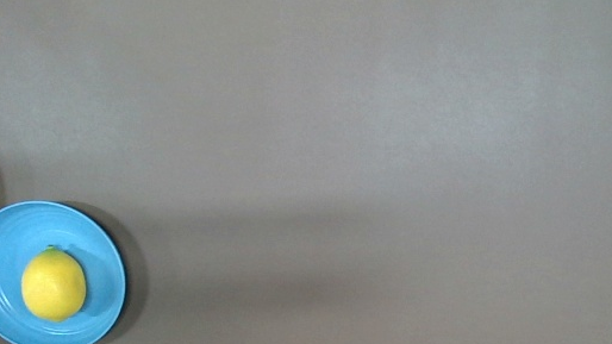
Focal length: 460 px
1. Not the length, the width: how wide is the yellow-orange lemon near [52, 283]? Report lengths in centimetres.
7.8 cm wide.
